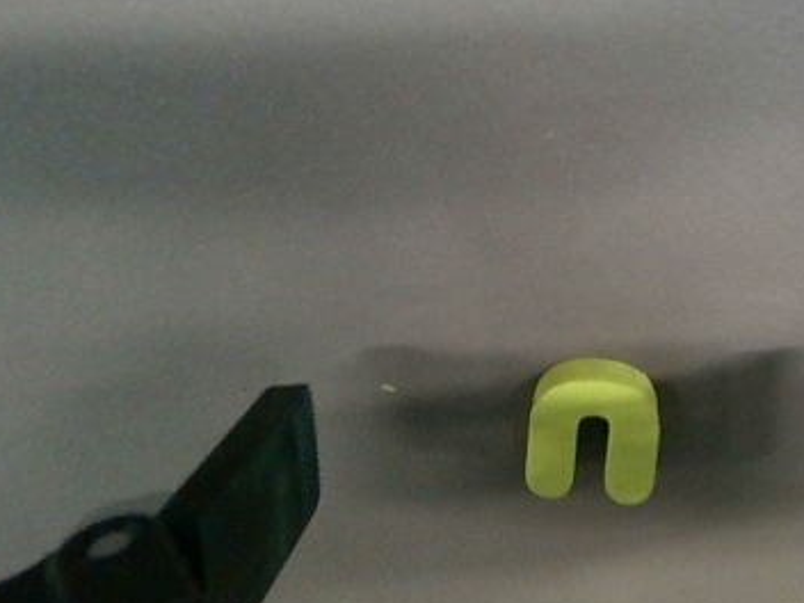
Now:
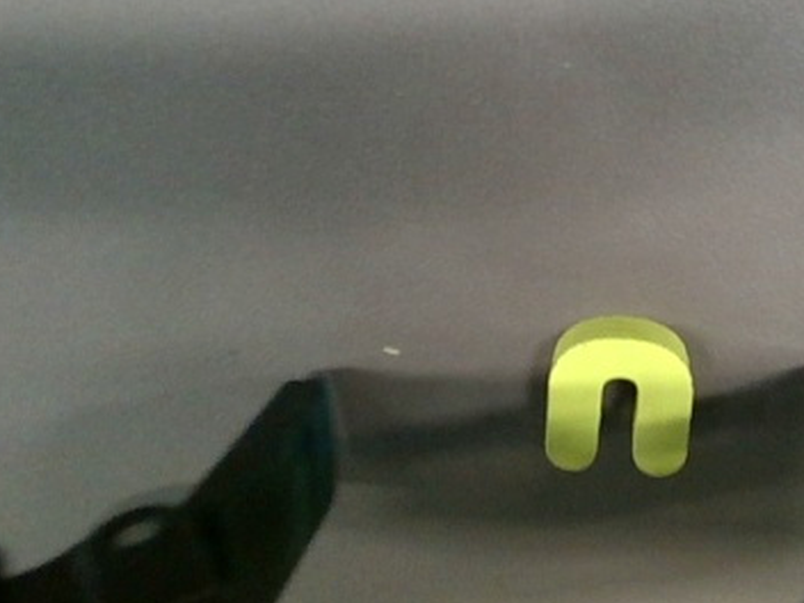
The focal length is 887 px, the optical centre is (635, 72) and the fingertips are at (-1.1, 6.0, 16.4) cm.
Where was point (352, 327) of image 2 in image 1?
[344, 314]
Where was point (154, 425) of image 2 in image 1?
[150, 407]
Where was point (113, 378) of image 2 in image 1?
[112, 360]
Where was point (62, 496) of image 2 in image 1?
[57, 478]
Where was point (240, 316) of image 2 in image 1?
[234, 303]
